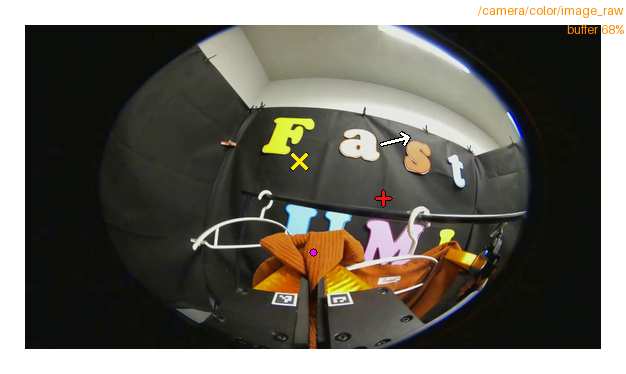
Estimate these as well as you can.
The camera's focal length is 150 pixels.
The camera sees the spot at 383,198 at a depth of 68.4 centimetres.
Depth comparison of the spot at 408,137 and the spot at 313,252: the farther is the spot at 408,137.
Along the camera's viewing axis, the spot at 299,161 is 77.0 centimetres out.
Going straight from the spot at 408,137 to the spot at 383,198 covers 50.1 centimetres.
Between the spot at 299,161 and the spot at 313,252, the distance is 70.5 centimetres.
